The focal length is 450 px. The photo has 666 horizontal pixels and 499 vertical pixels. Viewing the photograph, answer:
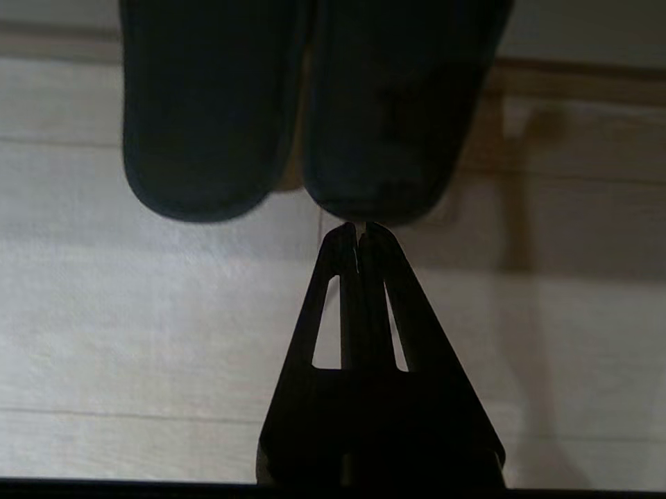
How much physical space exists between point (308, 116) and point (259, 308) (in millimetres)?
145

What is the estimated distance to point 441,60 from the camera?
0.731 ft

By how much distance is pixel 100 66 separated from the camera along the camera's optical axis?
28.6cm

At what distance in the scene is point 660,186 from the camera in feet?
1.06

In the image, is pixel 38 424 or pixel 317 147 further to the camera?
pixel 38 424

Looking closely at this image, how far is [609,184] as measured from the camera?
319 millimetres

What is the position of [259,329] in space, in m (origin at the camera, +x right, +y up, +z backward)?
(-0.052, -0.057, -0.316)

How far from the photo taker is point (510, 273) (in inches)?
12.70

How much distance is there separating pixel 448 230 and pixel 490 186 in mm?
41

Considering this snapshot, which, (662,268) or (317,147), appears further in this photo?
(662,268)

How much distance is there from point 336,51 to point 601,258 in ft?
0.79

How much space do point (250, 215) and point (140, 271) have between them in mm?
86

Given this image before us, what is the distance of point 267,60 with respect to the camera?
215 millimetres

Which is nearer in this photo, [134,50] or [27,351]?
[134,50]

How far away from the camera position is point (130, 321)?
31.0 centimetres

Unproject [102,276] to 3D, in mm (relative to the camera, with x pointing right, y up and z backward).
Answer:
(-160, -19, -305)

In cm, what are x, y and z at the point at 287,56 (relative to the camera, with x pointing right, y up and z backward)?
(-2.2, 9.3, -21.6)

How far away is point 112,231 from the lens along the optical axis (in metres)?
0.30

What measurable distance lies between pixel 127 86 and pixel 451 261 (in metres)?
0.23

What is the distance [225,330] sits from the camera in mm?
315

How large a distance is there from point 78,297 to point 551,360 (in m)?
0.34
